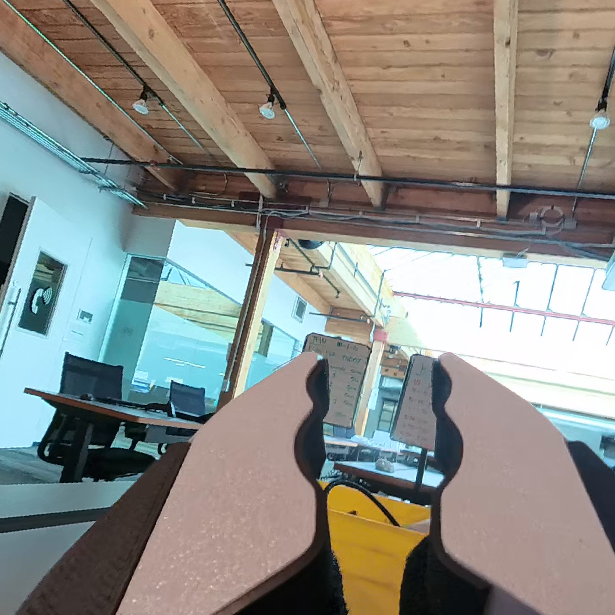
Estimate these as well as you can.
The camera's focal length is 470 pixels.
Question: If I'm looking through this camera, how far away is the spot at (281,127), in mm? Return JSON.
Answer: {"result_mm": 4753}

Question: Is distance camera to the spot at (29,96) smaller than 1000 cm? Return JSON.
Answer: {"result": true}

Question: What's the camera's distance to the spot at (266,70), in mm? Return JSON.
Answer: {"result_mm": 4106}

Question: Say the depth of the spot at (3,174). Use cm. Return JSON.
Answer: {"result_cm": 506.8}

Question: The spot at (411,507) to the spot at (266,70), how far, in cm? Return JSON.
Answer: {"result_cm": 408.4}

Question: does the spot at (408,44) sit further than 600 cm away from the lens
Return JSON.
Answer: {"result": false}

